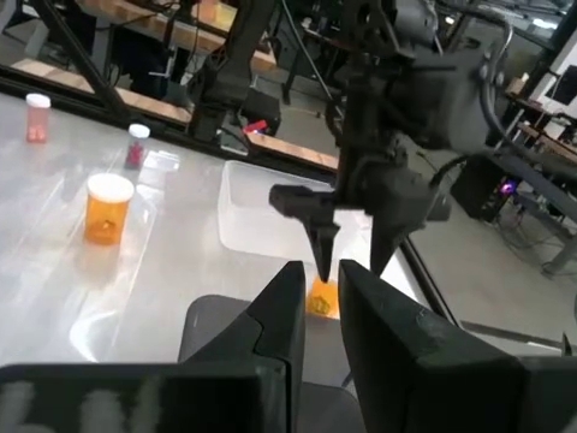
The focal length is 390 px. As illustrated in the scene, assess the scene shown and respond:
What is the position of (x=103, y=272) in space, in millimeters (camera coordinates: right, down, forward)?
(-184, 56, 391)

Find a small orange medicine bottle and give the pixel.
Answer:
(322, 300)

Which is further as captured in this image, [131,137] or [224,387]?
[131,137]

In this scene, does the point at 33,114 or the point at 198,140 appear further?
the point at 198,140

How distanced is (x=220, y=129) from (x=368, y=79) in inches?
16.47

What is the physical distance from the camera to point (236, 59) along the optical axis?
59.0cm

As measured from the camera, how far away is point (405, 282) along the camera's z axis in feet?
1.873

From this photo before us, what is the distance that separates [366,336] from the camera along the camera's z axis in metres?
0.087

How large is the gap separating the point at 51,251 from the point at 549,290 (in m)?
3.126

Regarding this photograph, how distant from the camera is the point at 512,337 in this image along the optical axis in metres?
2.076

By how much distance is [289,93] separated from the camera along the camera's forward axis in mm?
4228

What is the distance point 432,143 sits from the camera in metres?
0.291

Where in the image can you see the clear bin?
(257, 211)

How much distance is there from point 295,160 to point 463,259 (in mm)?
2209

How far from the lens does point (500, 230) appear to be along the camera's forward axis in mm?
3296

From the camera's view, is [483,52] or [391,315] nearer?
[391,315]

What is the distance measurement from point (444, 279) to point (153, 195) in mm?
2139

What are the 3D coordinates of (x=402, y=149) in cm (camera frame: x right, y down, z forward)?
(9.7, -5.7, 33.6)

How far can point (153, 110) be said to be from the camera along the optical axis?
2.343 ft
